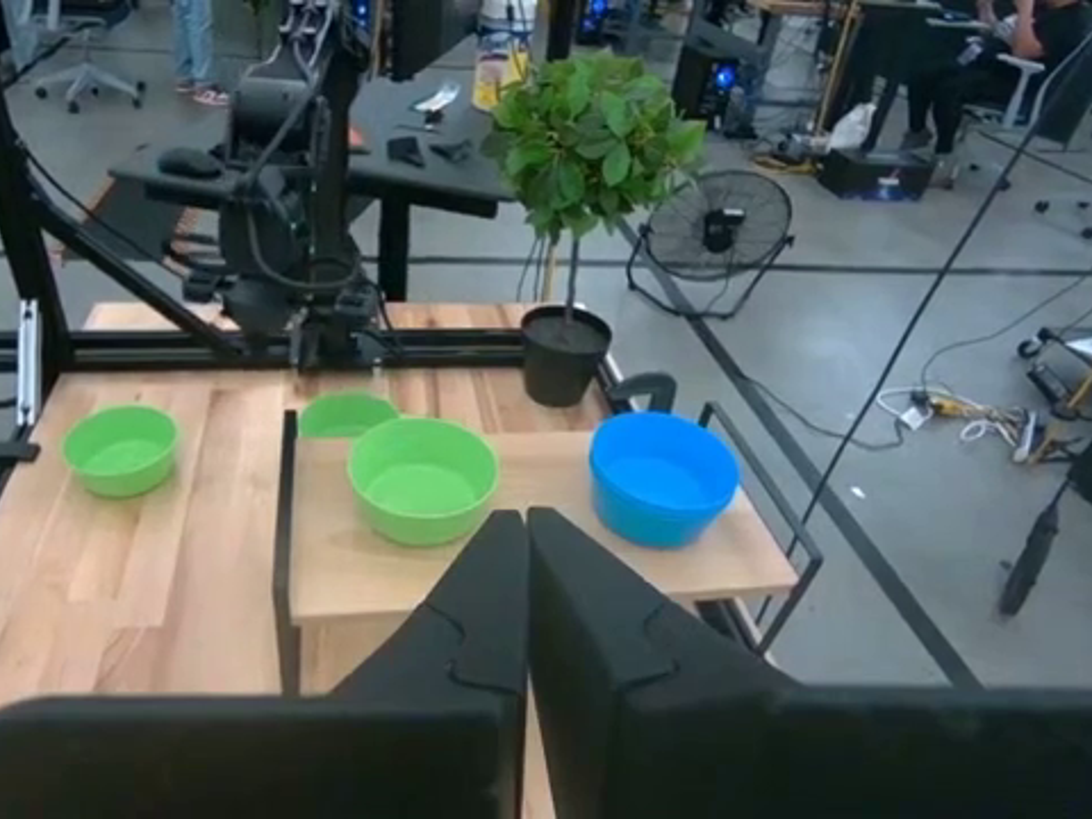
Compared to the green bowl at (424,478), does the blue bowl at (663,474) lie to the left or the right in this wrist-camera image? right
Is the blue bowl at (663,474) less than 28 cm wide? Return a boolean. true
